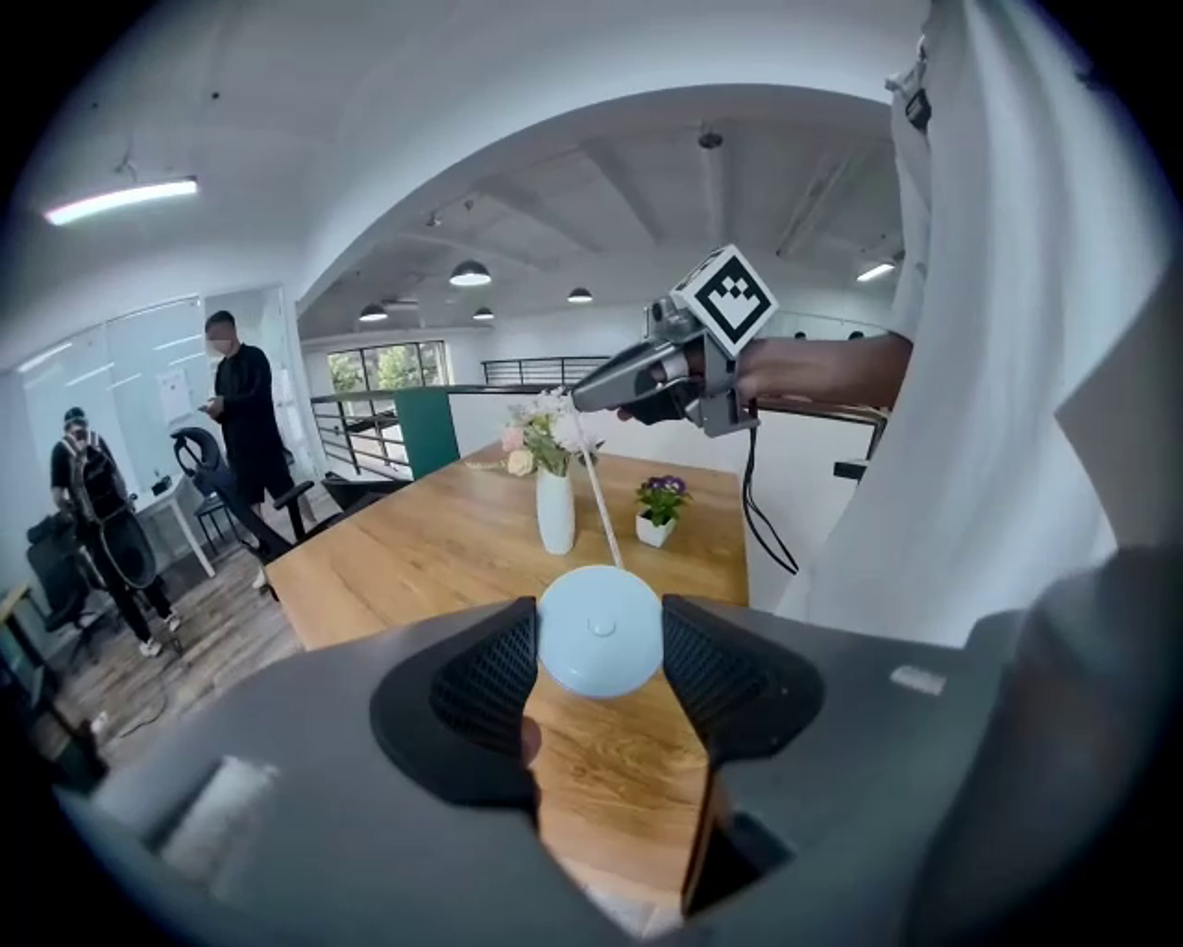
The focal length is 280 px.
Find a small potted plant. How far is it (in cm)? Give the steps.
Position in the image: (662, 494)
Edge pixels: (639, 537), (674, 478)
Size in the image = √((674 − 639)² + (537 − 478)²) = 69 px
Physical size ≈ 14.4 cm
Depth = focal length × physical size / size in the image = 280 × 14.4 / 69 = 58.4 cm
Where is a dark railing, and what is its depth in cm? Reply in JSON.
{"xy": [564, 370], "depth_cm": 694.8}
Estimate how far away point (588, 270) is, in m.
5.709
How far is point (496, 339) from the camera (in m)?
7.361
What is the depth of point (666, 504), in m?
0.528
